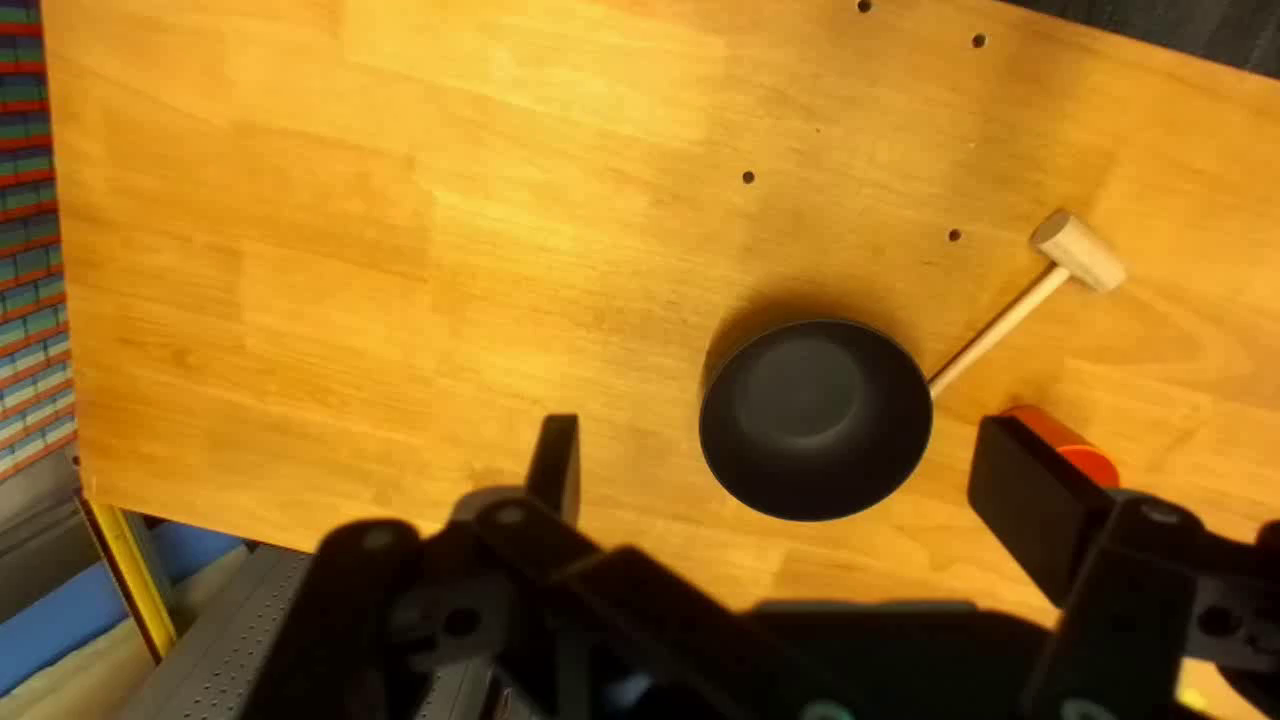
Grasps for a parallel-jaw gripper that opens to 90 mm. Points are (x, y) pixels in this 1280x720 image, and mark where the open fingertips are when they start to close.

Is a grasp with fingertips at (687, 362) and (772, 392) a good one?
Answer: Yes

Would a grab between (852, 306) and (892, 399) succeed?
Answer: No

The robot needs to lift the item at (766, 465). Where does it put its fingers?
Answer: [[860, 398], [936, 379]]

